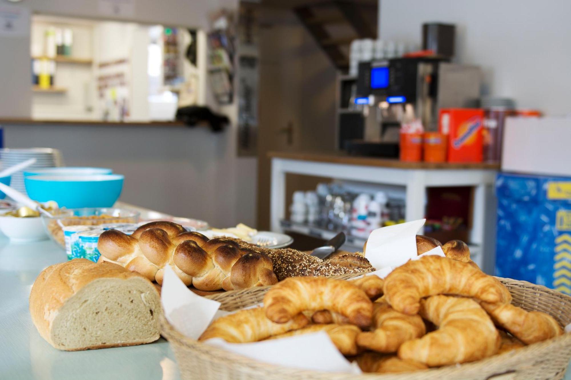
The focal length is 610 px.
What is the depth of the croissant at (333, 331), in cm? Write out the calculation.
Edges: (273, 336), (356, 354)
Physical span ≈ 8.4 cm
Span in pixels = sqrt((356 - 273)^2 + (354 - 336)^2) = 85 px
Distance from the camera = focal length * physical span / span in pixels = 610 * 8.4 / 85 = 60.3 cm
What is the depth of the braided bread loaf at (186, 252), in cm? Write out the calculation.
Edges: (103, 232), (275, 283)
Physical span ≈ 28.7 cm
Span in pixels = sqrt((275 - 103)^2 + (283 - 232)^2) = 179 px
Distance from the camera = focal length * physical span / span in pixels = 610 * 28.7 / 179 = 97.8 cm
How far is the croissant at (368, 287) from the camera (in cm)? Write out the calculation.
Edges: (354, 277), (378, 298)
Physical span ≈ 3.6 cm
Span in pixels = sqrt((378 - 354)^2 + (298 - 277)^2) = 32 px
Distance from the camera = focal length * physical span / span in pixels = 610 * 3.6 / 32 = 68.6 cm
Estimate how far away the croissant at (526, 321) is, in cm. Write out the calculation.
Edges: (481, 306), (562, 329)
Physical span ≈ 8.9 cm
Span in pixels = sqrt((562 - 481)^2 + (329 - 306)^2) = 84 px
Distance from the camera = focal length * physical span / span in pixels = 610 * 8.9 / 84 = 64.6 cm
